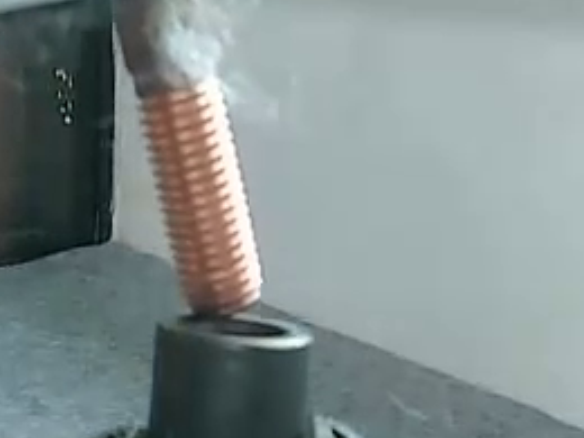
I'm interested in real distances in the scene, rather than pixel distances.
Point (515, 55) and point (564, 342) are 15.8 centimeters apart.
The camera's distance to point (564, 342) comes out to 54.9 centimeters.
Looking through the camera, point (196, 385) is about 11.4 centimeters away.
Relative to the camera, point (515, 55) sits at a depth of 55.0 centimeters.
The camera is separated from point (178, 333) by 11.7 centimeters.
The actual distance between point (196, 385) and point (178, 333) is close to 0.7 centimeters.
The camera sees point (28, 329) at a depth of 63.5 centimeters.
